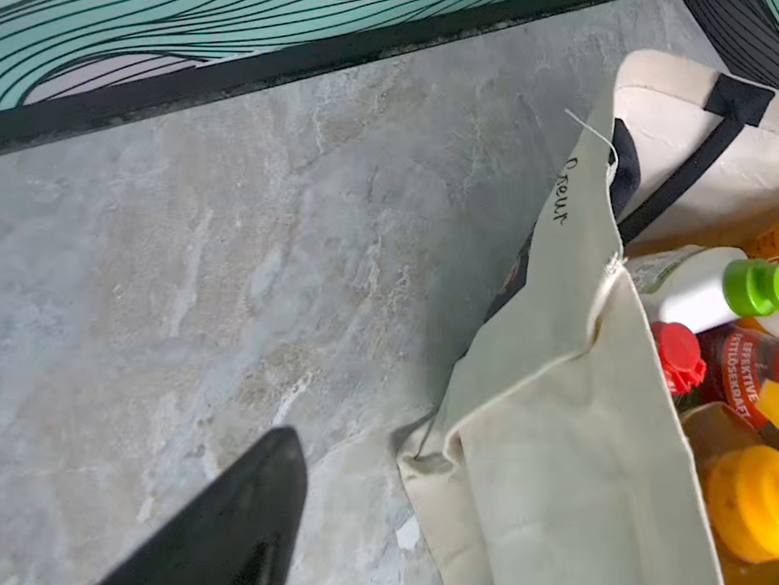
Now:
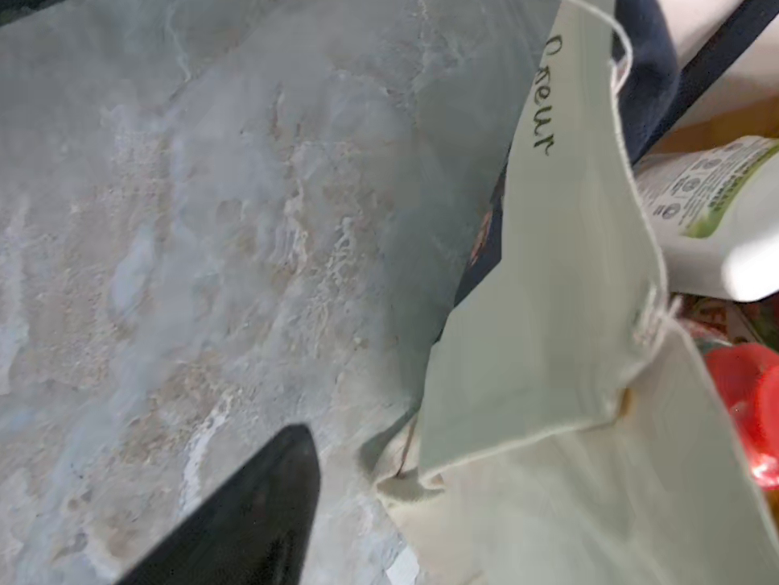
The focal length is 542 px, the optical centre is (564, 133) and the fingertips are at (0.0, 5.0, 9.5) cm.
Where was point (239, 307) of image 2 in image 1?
[327, 312]
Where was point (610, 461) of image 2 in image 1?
[585, 368]
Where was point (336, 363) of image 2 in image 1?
[384, 367]
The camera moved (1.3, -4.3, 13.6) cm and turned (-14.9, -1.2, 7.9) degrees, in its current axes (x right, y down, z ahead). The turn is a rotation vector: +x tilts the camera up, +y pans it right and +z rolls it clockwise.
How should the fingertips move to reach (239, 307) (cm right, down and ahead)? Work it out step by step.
In image 1: (327, 312)
Lens distortion: small
Without the rotation = (327, 312) rotated by (14.9, 1.2, -7.9) degrees = (369, 192)
Parallax in x = 369 − 239 = 130 px
Pixels from centre = 369 − 564 = -195 px
Depth = (focal length × move right − pixels from centre × move ahead) ÷ parallax = (542 × 1.3 − (-195) × 13.6) ÷ 130 = (704.6 − (-2652)) ÷ 130 = 3356.6 ÷ 130 = 25.8 cm
Right of the camera ≈ -15.5 cm
Down from the camera ≈ 7.7 cm
Offset = (right, down, depth) − fingertips = (-15.5, 7.7, 25.8) − (0.0, 5.0, 9.5) = (-15.5, 2.7, 16.3) cm
Is that point where the fingertips would close? no
